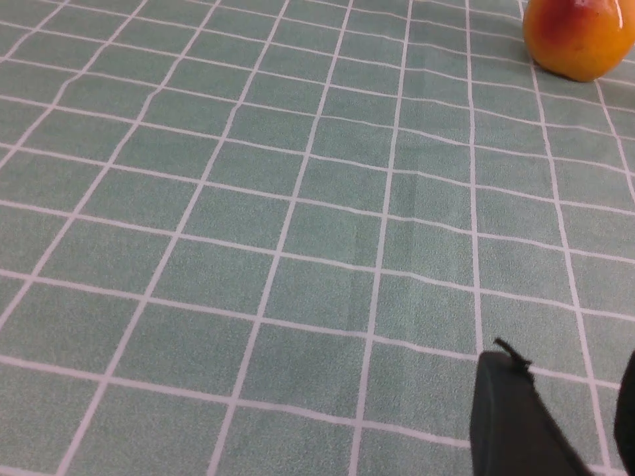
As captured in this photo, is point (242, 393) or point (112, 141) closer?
point (242, 393)

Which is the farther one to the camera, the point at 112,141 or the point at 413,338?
the point at 112,141

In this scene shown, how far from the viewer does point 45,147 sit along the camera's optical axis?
30.7 centimetres

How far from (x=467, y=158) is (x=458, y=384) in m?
0.16

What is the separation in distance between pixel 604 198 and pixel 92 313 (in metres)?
0.28

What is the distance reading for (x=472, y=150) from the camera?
14.17 inches

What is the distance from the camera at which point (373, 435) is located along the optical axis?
0.22 metres

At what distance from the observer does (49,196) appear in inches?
11.12

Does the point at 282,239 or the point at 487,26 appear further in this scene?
the point at 487,26

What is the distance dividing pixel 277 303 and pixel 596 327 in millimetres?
146

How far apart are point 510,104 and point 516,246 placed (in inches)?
5.68

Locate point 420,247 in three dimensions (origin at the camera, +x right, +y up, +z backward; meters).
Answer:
(0.051, -0.005, -0.292)

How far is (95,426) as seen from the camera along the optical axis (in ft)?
0.67

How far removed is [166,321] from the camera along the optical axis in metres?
0.24

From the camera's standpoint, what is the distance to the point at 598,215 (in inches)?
13.02

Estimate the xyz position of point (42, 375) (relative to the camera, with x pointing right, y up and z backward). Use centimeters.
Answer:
(-9.7, -4.9, -21.6)

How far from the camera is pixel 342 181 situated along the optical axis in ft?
1.05

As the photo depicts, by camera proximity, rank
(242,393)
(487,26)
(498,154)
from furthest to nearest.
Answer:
(487,26), (498,154), (242,393)

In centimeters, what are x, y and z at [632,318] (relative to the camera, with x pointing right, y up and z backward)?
(14.8, -3.8, -27.7)

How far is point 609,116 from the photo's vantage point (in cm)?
41.2

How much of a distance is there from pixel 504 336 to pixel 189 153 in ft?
0.60

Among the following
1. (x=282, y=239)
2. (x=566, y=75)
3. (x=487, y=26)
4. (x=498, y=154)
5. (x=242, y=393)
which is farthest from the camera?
(x=487, y=26)

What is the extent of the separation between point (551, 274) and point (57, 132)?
262 millimetres
